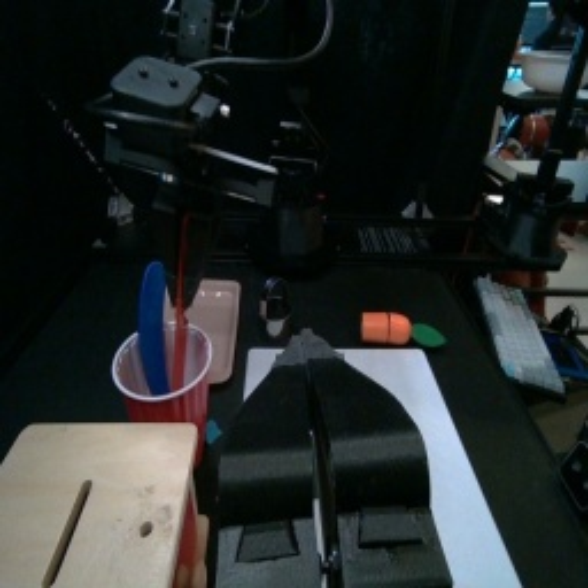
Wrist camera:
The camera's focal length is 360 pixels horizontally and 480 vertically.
Input: how far between point (416, 409) and point (269, 352)
(A) 42.7 centimetres (B) 22.9 centimetres
Output: B
Input: Say the depth of point (269, 352).
(A) 56.6 centimetres (B) 157.7 centimetres (C) 94.5 centimetres (D) 263.1 centimetres
Output: A
Input: What depth would a depth sensor at the camera report for point (416, 409)?
(A) 49.5 centimetres (B) 94.8 centimetres (C) 181.5 centimetres (D) 347.7 centimetres
Output: A
